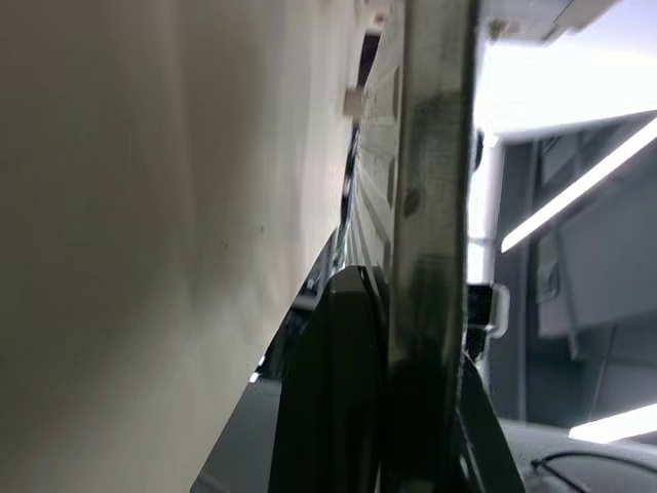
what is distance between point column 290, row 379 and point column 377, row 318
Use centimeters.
around 1.8 cm
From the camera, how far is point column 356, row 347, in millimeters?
around 64 mm
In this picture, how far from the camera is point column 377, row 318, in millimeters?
around 70 mm
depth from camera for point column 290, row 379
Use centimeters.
around 6.3 cm
